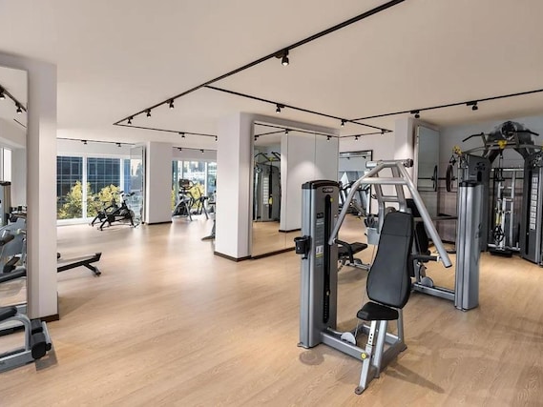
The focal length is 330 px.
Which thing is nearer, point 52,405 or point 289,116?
point 52,405

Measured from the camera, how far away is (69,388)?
220cm

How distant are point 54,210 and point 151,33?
6.33 feet

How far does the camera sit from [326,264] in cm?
279

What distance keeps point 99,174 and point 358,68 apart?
9.20 m

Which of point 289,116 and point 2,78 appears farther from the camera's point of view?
point 289,116

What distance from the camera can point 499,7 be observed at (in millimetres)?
2117

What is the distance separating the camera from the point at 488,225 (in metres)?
6.37

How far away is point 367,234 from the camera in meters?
3.89

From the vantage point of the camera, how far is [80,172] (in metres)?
9.73

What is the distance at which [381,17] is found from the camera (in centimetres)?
228

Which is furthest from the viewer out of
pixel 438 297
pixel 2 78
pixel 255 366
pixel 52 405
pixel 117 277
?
pixel 117 277

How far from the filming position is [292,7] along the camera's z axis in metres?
2.14

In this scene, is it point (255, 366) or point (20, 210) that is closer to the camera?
point (255, 366)

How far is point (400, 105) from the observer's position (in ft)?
15.9

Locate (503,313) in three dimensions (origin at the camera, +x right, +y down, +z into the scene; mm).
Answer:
(2430, 1149, 3398)

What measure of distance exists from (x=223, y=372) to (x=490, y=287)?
369 centimetres

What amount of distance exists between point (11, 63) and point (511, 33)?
4201 mm

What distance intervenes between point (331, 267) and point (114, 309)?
7.69 ft

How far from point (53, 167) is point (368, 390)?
130 inches

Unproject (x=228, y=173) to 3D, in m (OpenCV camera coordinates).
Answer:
(-0.72, -0.50, 5.60)

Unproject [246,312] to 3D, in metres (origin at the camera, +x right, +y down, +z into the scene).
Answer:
(-0.26, 1.13, 3.46)

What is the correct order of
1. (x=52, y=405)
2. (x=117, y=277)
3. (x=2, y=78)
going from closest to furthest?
(x=52, y=405) < (x=2, y=78) < (x=117, y=277)
